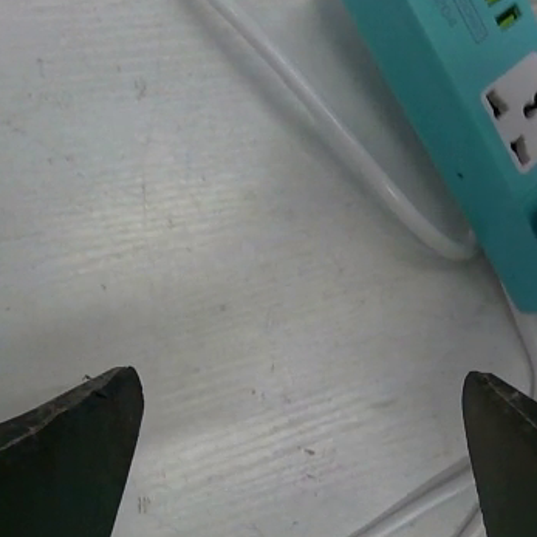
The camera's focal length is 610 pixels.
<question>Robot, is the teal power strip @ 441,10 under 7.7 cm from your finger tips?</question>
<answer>Nope</answer>
